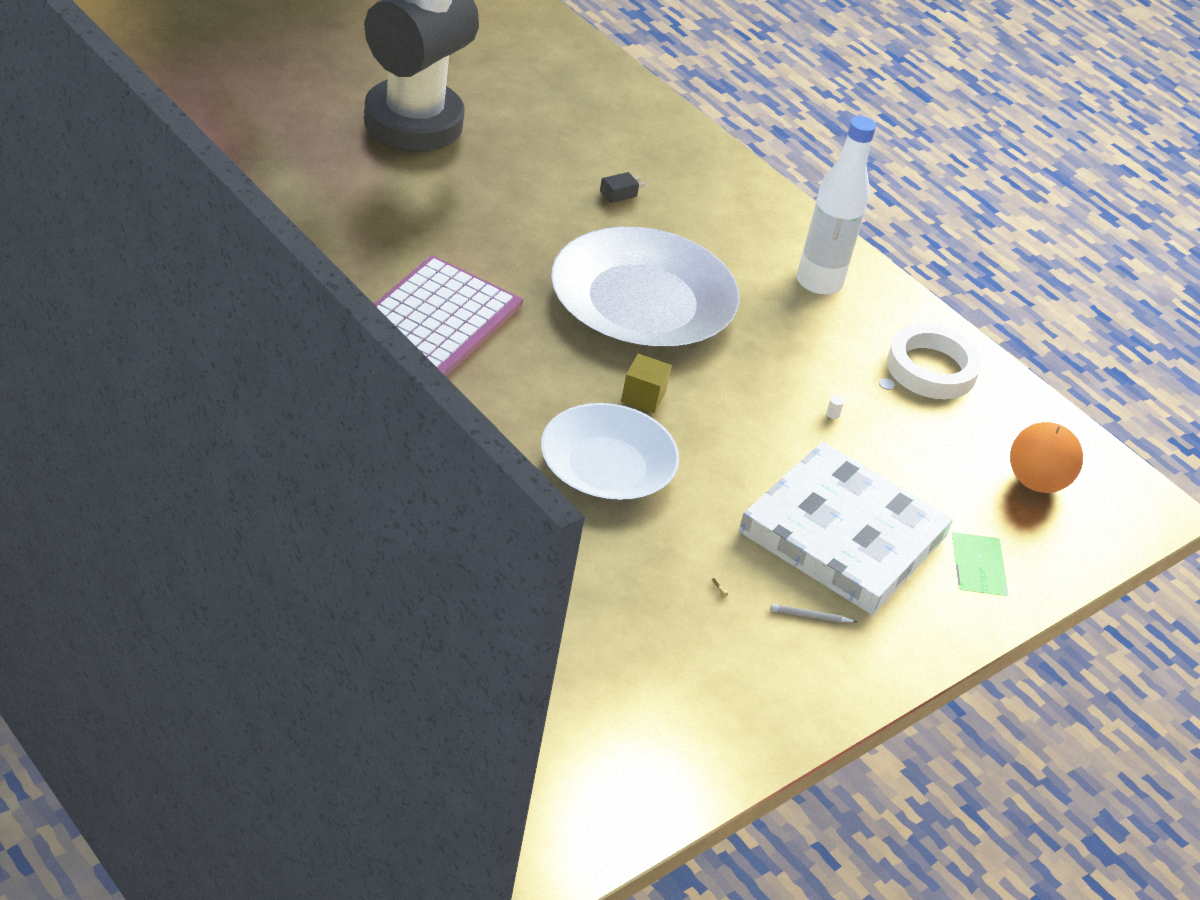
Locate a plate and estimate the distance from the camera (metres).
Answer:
[610,451], 2.075 metres

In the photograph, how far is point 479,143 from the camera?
247.7 centimetres

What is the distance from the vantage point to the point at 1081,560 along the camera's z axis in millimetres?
2060

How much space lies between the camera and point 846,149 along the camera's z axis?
222.6 cm

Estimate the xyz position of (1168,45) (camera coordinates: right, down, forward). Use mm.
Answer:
(1309, -931, 4373)

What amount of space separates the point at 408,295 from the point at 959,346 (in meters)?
0.66

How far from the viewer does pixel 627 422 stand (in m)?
2.10

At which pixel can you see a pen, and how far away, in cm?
(809,613), 193.6 cm

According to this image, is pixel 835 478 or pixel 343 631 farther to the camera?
pixel 835 478

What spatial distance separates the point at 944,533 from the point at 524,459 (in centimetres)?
89.5

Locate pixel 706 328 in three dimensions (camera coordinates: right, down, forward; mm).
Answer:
(125, -143, 2235)

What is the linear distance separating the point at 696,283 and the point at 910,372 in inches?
11.23

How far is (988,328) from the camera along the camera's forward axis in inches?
137.41

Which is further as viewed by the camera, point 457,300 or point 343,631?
point 457,300

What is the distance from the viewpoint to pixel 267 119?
244.9cm

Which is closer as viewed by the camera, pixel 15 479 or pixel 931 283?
pixel 15 479

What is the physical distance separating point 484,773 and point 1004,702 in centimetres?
156.5

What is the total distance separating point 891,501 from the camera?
6.703 feet

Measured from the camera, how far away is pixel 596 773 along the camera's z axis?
1759 mm
